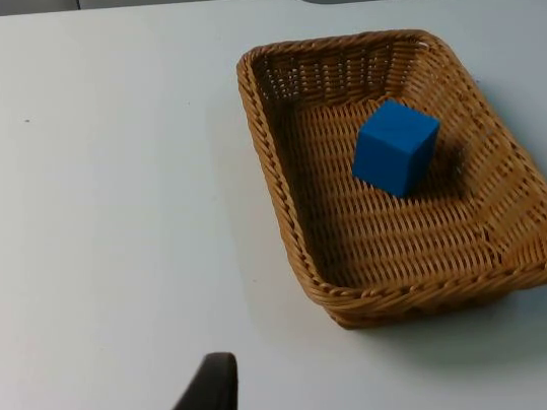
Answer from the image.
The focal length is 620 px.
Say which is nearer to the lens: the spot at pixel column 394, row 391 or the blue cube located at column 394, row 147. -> the spot at pixel column 394, row 391
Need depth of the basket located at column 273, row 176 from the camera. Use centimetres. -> approximately 46.7 centimetres
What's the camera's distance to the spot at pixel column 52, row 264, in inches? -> approximately 19.4 inches
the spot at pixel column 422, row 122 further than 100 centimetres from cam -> no
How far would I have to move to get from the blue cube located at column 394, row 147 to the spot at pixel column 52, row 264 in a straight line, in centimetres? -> approximately 28.6 centimetres
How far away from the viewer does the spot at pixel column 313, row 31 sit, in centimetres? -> approximately 72.2 centimetres
